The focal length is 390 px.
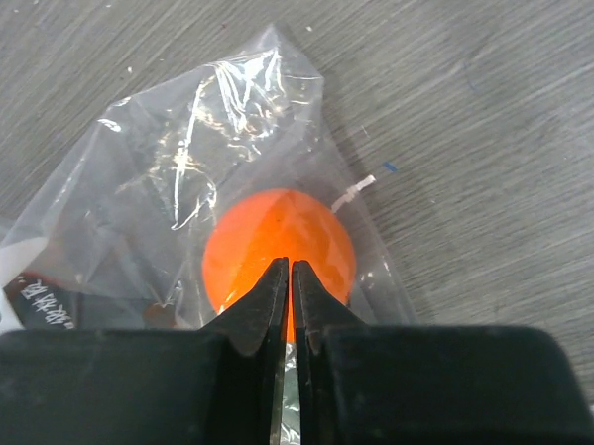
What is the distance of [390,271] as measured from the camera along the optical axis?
0.728 ft

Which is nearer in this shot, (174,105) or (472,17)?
(472,17)

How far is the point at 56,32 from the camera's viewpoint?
0.267 meters

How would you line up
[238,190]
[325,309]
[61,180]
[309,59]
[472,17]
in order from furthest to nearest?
[61,180], [238,190], [309,59], [472,17], [325,309]

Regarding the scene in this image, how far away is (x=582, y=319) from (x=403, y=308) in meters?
0.087

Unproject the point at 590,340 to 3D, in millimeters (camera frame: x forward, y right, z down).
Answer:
(194, 147, 59)

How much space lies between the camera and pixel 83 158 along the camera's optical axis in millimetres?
282

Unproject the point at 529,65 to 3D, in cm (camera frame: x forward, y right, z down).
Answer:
(17.8, 10.7, -7.2)

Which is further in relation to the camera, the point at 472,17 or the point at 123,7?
the point at 123,7

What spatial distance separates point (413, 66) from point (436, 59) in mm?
11

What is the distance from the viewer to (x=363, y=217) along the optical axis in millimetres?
220

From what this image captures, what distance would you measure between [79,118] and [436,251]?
10.11 inches

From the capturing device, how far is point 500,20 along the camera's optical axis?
7.00 inches

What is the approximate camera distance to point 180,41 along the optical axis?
236mm

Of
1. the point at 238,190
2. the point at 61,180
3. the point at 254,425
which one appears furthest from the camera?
the point at 61,180

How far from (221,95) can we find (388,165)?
4.19 inches

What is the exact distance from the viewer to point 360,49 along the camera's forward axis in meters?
0.202

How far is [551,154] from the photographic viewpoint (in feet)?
0.598

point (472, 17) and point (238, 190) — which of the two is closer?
point (472, 17)

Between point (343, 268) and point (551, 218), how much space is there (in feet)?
0.341

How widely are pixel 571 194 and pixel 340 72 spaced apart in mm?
128

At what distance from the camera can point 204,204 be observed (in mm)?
252

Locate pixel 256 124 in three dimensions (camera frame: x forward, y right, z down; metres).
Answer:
(0.227, -0.024, -0.057)
